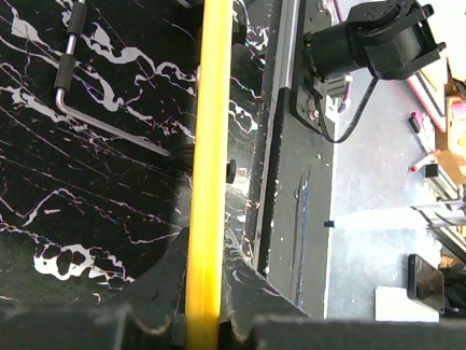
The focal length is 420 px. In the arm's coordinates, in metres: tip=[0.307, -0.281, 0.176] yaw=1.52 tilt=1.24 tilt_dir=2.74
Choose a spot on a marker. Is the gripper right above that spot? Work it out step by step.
Marker: at (451, 212)
Spot straight below the gripper: (20, 254)
Error right in the image ≈ 0.076 m
Error up in the image ≈ 0.012 m
Image right, in the arm's axes = (cos(yaw), sin(yaw)) = (cos(1.52), sin(1.52)) = (0.051, 0.999)
Image up, in the arm's axes = (-sin(yaw), cos(yaw)) = (-0.999, 0.051)
Move = error right × image right + error up × image up = 0.076 × (0.051, 0.999) + 0.012 × (-0.999, 0.051) = (-0.008, 0.077) m
New position = tip + move = (0.307, -0.281) + (-0.008, 0.077) = (0.299, -0.204) m
Length of the move = √((-0.008)² + 0.077²) = 0.077 m
Lined up (within 0.02 m)? 0.077 ≥ 0.02, so no
